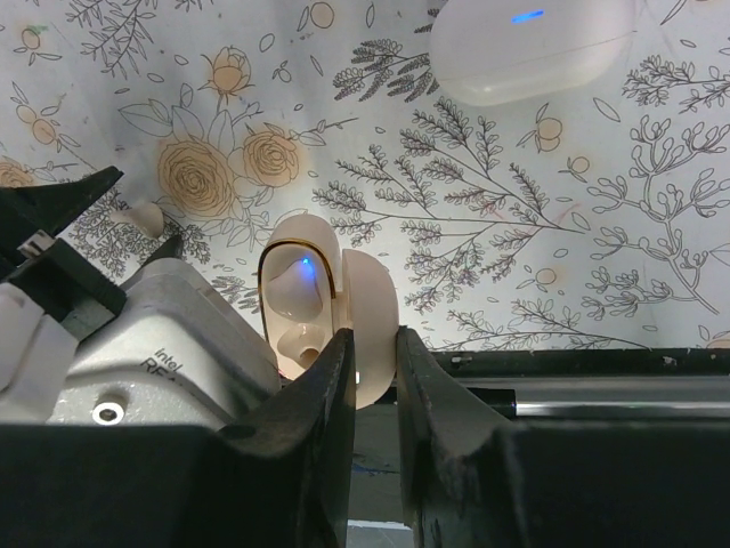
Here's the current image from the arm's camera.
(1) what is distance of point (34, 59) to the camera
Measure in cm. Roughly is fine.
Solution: 22 cm
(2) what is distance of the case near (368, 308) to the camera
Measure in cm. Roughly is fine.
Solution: 14 cm
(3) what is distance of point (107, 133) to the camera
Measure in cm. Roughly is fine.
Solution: 24 cm
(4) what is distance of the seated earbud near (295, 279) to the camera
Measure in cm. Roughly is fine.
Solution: 14 cm
